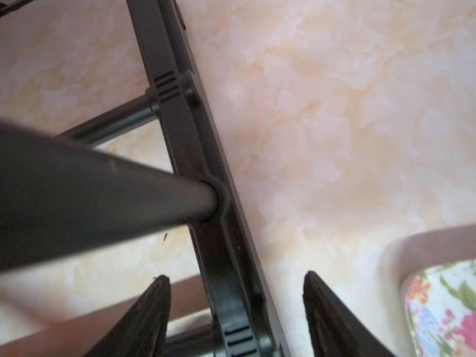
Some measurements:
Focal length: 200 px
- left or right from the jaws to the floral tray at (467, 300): Right
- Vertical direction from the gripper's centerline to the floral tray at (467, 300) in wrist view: Down
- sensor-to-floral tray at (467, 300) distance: 12.8 centimetres
